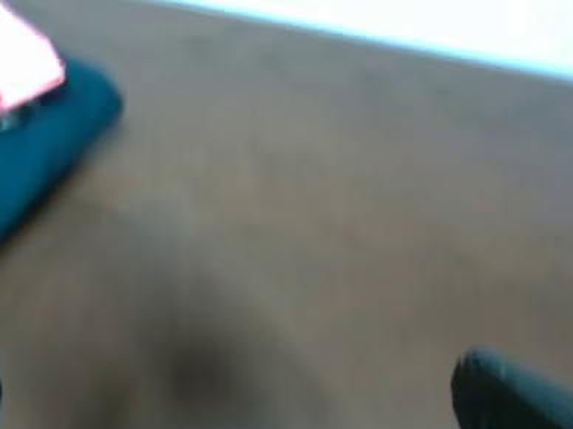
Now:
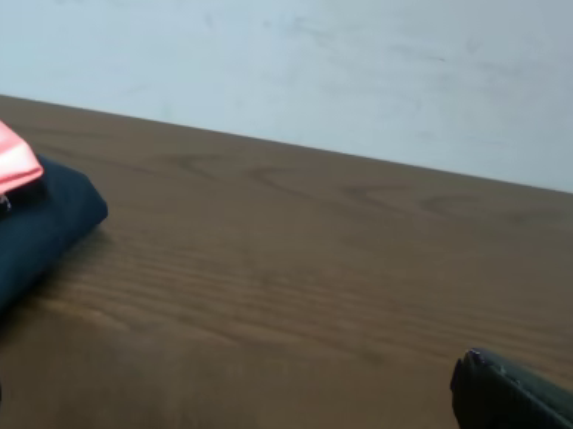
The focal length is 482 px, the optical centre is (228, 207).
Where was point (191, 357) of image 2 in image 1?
[199, 236]
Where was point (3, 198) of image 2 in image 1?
[32, 102]
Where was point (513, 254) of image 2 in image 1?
[506, 145]
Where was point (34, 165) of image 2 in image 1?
[59, 74]
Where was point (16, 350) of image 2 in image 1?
[52, 228]
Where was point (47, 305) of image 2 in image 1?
[76, 191]
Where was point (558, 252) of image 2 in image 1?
[552, 144]
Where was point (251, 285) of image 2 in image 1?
[254, 173]
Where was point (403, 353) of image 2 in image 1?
[384, 236]
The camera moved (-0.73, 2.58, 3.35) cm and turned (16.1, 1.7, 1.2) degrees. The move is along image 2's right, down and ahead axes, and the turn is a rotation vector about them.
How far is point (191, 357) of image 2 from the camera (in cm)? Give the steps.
In image 1: (199, 236)
Lens distortion: small
Corrected for the turn = (199, 236) rotated by (-16.1, -1.7, -1.2) degrees = (185, 379)
Parallax in y = 379 - 357 = 22 px
Pixels from centre = 379 - 207 = 172 px
Depth = (focal length * move down - pixels from centre * move ahead) / parallax = (482 * 2.58 - 172 * 3.35) / 22 = (1243.56 - 576.2) / 22 = 667.36 / 22 = 30.3 cm
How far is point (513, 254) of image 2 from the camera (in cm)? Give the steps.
In image 1: (506, 145)
Lens distortion: small
Corrected for the turn = (506, 145) rotated by (-16.1, -1.7, -1.2) degrees = (488, 276)
Parallax in x = 488 - 513 = -25 px
Pixels from centre = 488 - 228 = 260 px
Depth = (focal length * move right - pixels from centre * move ahead) / parallax = (482 * (-0.73) - 260 * 3.35) / (-25) = (-351.86 - 871) / (-25) = -1222.86 / (-25) = 48.9 cm
